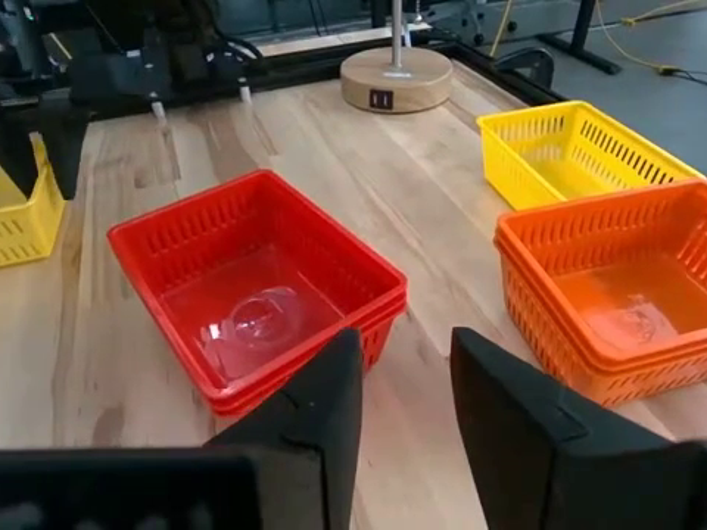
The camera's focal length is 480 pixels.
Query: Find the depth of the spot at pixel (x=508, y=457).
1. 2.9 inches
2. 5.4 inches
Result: 1.
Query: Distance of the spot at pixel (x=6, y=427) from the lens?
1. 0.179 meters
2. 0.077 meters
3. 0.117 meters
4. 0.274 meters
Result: 4.
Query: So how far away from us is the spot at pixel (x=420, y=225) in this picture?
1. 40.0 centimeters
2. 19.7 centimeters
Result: 1.
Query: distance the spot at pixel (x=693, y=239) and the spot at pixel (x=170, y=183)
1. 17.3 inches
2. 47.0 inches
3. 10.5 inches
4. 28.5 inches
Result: 1.
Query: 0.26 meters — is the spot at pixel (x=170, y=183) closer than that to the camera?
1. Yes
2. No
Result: 2.
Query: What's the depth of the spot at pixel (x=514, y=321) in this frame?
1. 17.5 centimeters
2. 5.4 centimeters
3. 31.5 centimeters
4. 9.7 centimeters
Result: 3.
